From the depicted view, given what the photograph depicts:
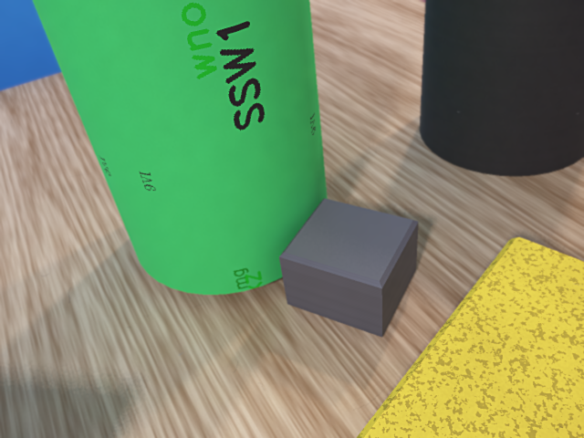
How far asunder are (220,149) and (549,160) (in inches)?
5.64

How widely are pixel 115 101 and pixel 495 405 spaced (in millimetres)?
119

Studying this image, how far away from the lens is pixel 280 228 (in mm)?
176

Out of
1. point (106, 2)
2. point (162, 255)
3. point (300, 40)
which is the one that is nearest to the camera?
point (106, 2)

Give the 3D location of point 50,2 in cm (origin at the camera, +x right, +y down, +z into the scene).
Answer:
(-5.8, -5.2, 13.1)

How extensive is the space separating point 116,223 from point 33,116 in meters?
0.131

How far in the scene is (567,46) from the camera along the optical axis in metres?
0.190

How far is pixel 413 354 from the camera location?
16.6 centimetres

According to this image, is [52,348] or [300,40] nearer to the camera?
[300,40]

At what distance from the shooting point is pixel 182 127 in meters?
0.144

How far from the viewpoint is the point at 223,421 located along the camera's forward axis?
0.512 feet

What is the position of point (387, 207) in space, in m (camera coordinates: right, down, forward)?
(0.039, -0.005, 0.220)

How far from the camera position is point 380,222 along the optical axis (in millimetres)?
176

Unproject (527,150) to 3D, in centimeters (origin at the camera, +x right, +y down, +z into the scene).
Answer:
(9.4, -2.7, 21.8)

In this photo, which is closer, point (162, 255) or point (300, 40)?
point (300, 40)

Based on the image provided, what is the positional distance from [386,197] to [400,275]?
0.060 meters

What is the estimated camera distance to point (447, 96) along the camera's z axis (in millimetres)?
221

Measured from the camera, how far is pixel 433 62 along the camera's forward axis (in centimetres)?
22.2

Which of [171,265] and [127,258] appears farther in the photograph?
[127,258]

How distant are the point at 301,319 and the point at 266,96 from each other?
0.247 ft

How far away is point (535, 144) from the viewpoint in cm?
21.6

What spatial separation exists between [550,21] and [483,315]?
0.107m

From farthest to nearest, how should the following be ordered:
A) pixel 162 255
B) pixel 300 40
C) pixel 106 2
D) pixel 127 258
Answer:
pixel 127 258 → pixel 162 255 → pixel 300 40 → pixel 106 2
